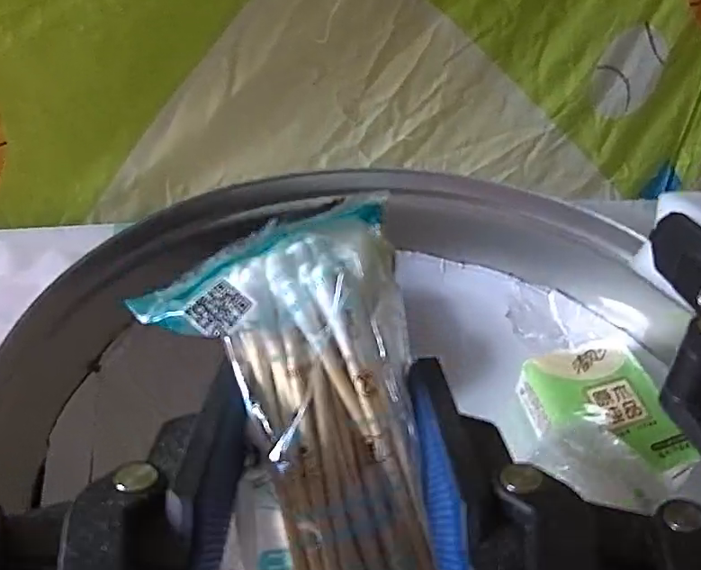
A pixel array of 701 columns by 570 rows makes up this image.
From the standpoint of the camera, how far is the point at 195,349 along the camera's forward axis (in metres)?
0.23

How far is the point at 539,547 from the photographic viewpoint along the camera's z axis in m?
0.07

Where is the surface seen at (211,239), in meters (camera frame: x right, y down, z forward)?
(-0.062, -0.020, 0.238)

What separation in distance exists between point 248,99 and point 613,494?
10.40 inches

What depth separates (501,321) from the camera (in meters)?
0.26

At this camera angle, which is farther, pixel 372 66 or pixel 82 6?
pixel 372 66

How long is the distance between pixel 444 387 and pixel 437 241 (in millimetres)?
173

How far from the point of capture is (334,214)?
0.14 metres

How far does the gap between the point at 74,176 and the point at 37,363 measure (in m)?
0.17

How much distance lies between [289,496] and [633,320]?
0.20m

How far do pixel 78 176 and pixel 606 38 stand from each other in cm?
34.4

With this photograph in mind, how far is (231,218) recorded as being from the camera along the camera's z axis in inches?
9.43

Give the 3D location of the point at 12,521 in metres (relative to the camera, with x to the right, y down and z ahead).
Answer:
(-0.054, 0.040, 0.071)

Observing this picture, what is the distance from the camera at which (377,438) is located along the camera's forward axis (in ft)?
0.34

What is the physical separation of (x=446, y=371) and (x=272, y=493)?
14.7cm

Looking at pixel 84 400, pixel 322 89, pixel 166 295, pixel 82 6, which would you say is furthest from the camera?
pixel 322 89

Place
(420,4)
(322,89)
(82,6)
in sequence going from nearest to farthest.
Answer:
(82,6) < (420,4) < (322,89)

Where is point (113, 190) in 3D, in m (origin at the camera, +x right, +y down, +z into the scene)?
(-0.146, -0.057, 0.315)

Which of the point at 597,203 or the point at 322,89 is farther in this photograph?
the point at 597,203

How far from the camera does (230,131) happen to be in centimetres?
30.7

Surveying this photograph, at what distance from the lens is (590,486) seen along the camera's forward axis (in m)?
0.15

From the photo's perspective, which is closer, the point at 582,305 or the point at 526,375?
the point at 526,375

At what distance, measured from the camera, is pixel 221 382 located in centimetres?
10.8
